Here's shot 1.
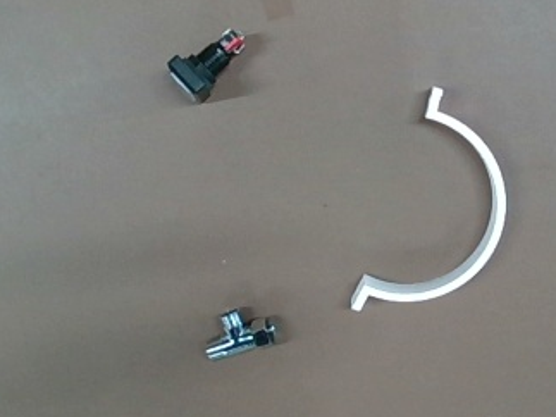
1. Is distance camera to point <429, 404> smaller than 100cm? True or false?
true
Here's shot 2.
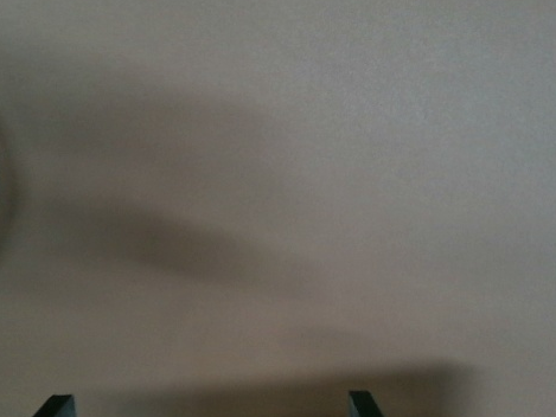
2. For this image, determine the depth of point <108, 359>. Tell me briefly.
About 30.1cm.
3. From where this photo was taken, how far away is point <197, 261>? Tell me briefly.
Roughly 28.8cm from the viewpoint.
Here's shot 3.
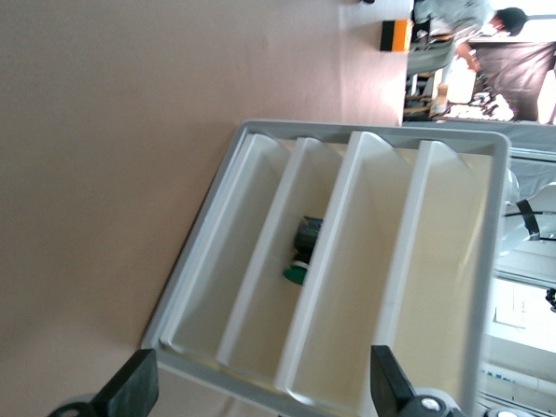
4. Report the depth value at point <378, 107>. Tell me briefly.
111.5cm.
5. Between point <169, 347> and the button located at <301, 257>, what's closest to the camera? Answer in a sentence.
Point <169, 347> is closest.
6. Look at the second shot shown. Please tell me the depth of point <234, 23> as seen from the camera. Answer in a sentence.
I'd estimate 25.6cm.
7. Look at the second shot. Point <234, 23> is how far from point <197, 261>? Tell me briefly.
Approximately 14.2cm.
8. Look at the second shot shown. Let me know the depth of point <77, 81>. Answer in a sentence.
I'd say 25.6cm.
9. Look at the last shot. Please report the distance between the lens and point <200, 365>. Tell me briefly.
Around 30.6cm.
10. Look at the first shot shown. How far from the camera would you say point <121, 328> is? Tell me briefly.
Roughly 60.1cm.
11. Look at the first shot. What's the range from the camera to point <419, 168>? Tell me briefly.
Roughly 54.4cm from the viewpoint.
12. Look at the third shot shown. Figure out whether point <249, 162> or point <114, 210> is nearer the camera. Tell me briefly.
Point <114, 210>, I think.
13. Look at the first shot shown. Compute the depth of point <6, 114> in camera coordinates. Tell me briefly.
Estimated at 58.5cm.
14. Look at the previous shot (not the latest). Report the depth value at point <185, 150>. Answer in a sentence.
The camera is 27.1cm from point <185, 150>.
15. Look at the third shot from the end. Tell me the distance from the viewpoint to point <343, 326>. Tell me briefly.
57.4cm or so.
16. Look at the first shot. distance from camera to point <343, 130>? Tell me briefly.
About 54.8cm.
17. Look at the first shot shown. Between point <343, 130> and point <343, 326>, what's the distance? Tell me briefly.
Straight line: 16.8cm.
